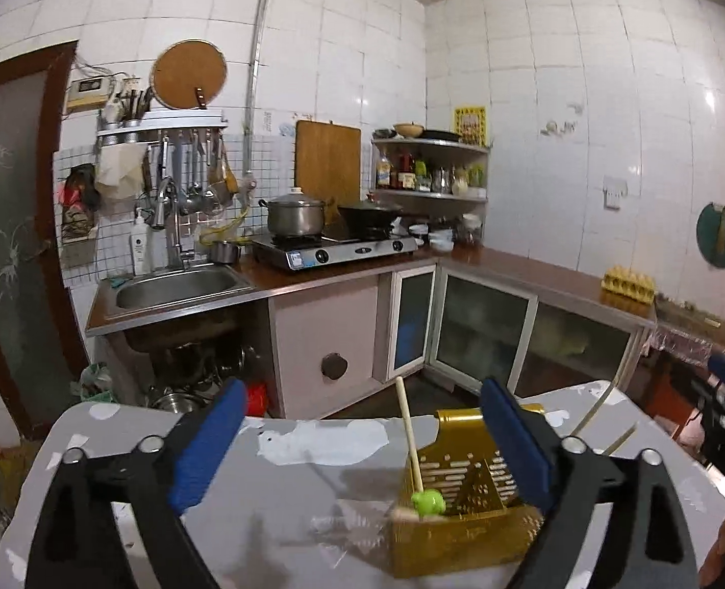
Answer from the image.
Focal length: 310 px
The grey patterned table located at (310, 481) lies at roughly 33.3 cm from the camera.
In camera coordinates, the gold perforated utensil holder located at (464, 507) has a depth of 26.7 cm.
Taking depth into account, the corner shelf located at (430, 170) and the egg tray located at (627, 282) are 135.0 cm apart.
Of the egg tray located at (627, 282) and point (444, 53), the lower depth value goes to the egg tray located at (627, 282).
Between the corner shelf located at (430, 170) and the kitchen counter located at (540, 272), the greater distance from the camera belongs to the corner shelf.
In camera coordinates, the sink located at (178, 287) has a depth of 99.0 cm.
